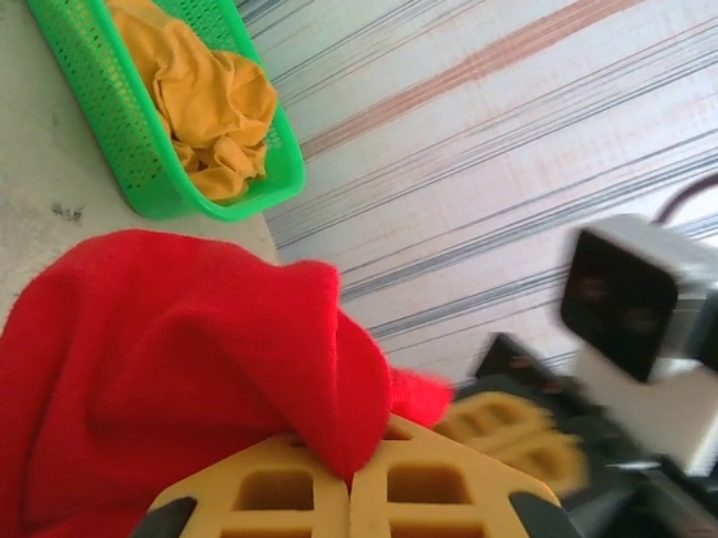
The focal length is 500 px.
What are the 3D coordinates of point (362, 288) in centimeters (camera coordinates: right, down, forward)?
(0.5, 3.0, 76.8)

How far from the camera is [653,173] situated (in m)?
0.623

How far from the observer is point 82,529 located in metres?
0.094

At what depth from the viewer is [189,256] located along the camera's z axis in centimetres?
10.0

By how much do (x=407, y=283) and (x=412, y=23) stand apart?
14.36 inches

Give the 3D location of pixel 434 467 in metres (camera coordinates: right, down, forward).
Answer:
(0.011, 0.028, 0.073)

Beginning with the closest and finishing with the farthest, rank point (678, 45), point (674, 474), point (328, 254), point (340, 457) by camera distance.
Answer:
point (340, 457)
point (674, 474)
point (678, 45)
point (328, 254)

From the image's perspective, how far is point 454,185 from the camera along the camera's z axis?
701 mm

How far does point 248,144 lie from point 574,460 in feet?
1.763

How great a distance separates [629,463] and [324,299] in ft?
0.429

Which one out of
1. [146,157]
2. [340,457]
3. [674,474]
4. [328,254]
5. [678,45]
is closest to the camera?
[340,457]

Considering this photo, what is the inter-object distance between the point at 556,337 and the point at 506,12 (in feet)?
1.432

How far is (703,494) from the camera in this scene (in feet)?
0.520

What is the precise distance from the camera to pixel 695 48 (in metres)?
0.586

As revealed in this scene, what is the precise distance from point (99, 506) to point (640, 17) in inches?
28.46

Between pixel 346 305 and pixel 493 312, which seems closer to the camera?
pixel 493 312

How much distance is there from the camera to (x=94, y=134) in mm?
467

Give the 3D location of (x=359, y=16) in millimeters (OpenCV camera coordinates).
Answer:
(1, -359, 697)

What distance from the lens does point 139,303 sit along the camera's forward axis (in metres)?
0.095

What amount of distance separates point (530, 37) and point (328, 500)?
0.697 meters

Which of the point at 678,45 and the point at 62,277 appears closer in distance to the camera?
the point at 62,277

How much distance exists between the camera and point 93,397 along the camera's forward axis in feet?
0.292
